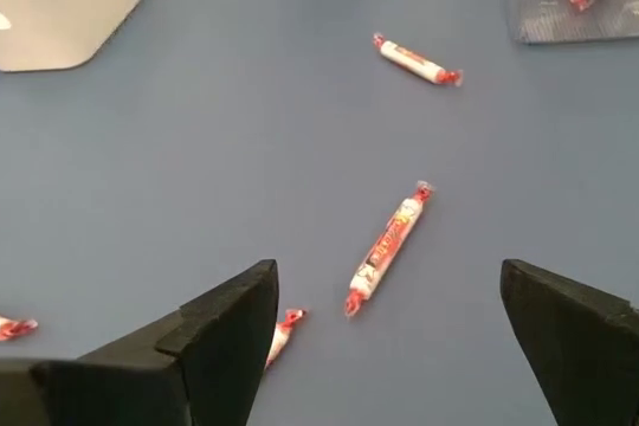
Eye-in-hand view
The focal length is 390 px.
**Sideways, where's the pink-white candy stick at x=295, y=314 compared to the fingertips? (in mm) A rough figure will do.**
Best guess: 41 millimetres left.

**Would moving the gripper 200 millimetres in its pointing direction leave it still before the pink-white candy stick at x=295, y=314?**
nope

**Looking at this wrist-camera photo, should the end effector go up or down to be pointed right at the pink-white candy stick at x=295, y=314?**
Shift down, then it points at the pink-white candy stick at x=295, y=314.

